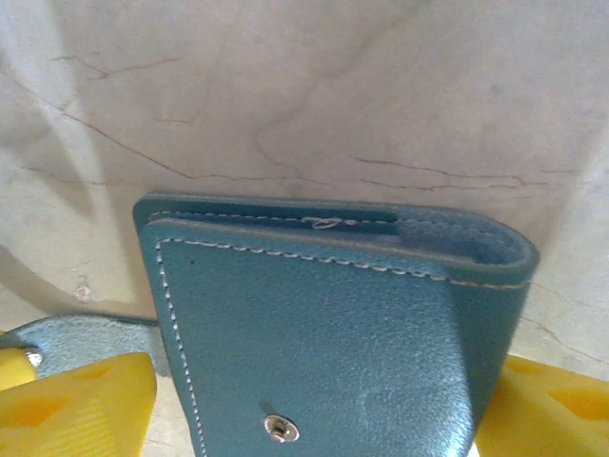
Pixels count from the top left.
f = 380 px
* **tool-frame up/down offset to the metal snap at <277, 429> (centimetres; use signs: + is up):** -1.1
* **tool-frame up/down offset to the holder at <324, 333> (centimetres; use signs: + is up):** +2.4
* **range to the holder at <324, 333> (centimetres):** 7.1
